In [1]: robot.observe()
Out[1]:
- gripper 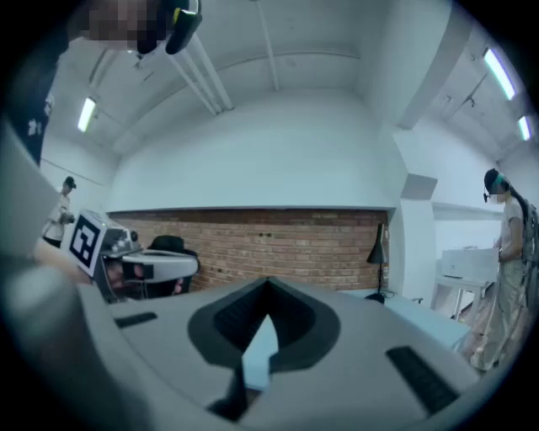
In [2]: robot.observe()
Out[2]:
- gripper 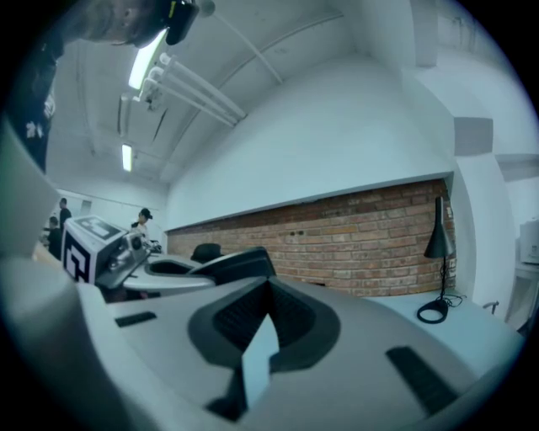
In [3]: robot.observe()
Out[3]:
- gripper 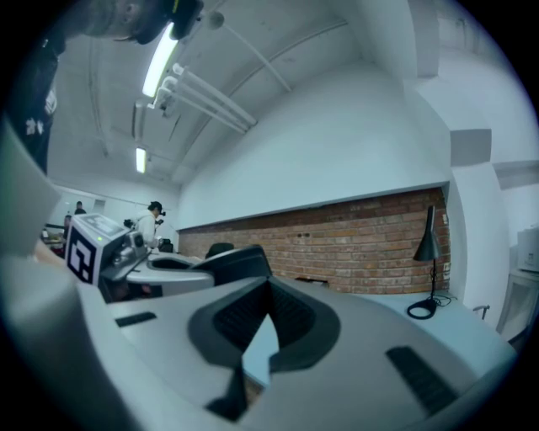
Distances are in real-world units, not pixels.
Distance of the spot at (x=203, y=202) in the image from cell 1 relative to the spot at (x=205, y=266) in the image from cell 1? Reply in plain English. I get 61.6 centimetres.
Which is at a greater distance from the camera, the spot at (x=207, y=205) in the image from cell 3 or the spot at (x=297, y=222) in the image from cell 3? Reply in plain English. It's the spot at (x=207, y=205) in the image from cell 3.
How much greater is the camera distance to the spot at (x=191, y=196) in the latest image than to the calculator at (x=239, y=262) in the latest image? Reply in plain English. The spot at (x=191, y=196) in the latest image is 268.8 centimetres farther back.
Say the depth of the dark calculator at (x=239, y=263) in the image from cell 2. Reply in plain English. I'd say 14.3 centimetres.
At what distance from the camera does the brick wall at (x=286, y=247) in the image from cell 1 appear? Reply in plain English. Approximately 99.8 centimetres.
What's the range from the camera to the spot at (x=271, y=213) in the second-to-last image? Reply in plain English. It's 109.7 centimetres away.
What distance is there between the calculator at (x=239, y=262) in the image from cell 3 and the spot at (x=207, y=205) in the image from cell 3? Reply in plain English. I'd say 215.7 centimetres.
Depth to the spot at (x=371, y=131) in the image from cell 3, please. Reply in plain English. Somewhere near 65.4 centimetres.
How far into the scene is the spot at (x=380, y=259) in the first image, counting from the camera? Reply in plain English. That's 58.1 centimetres.
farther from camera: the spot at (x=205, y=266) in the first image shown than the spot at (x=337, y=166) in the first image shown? Yep
